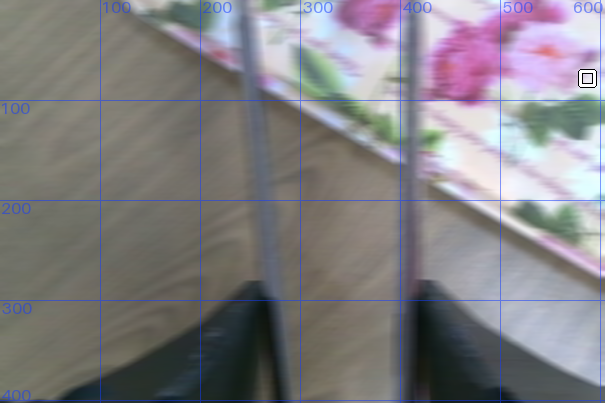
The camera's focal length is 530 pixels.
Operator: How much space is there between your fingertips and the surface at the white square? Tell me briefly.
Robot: 14.7 centimeters.
